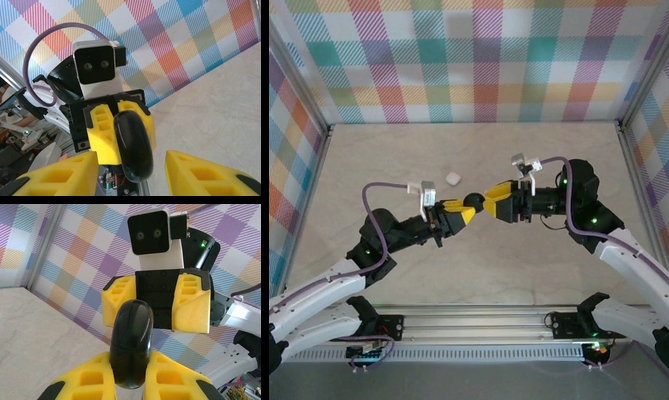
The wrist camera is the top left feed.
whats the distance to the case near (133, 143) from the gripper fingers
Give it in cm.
1.1 centimeters
